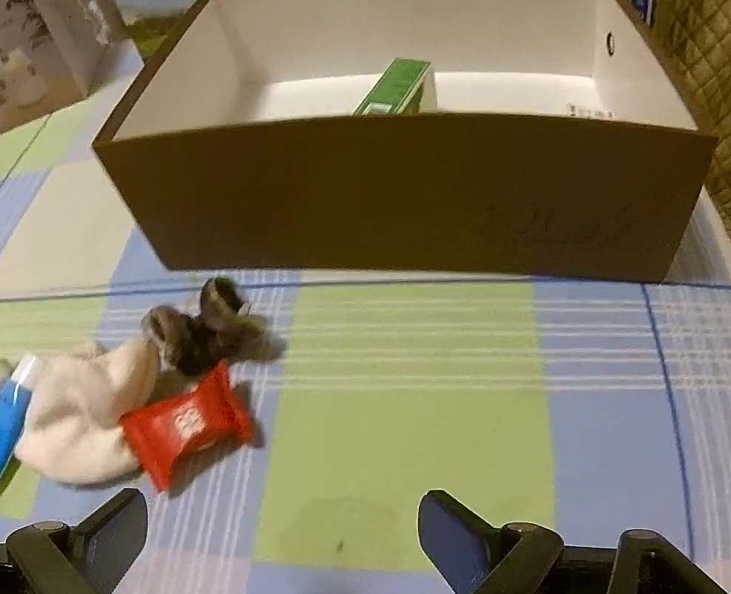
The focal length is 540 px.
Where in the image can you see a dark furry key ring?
(204,325)

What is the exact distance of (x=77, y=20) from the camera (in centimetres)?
55.5

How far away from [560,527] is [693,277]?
0.627ft

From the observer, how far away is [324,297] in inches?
13.27

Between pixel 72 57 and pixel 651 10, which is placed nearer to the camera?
pixel 651 10

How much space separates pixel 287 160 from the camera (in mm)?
277

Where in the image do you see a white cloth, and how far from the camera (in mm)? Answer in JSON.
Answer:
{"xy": [82, 421], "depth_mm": 266}

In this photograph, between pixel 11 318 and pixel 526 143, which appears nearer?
pixel 526 143

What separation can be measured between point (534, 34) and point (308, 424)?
37.8cm

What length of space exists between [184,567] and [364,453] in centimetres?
10.9

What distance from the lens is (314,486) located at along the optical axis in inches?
10.28

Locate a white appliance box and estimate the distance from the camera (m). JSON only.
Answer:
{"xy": [18, 42], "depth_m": 0.474}

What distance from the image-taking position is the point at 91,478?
0.857 ft

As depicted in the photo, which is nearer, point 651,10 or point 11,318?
point 11,318

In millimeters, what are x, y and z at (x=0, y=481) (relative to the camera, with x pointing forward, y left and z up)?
(274, 227, -111)

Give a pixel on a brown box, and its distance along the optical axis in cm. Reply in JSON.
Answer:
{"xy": [417, 203], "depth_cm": 29.3}

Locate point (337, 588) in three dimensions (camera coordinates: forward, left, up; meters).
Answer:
(0.227, 0.010, -0.133)

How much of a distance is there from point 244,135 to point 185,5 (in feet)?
1.166

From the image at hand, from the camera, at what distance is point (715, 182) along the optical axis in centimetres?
67.5

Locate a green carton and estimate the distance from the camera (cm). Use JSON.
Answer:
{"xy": [395, 87], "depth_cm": 37.2}

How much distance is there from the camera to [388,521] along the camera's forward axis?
9.70 inches

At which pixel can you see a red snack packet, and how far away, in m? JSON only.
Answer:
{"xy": [188, 425], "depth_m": 0.262}

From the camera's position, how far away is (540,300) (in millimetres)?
317
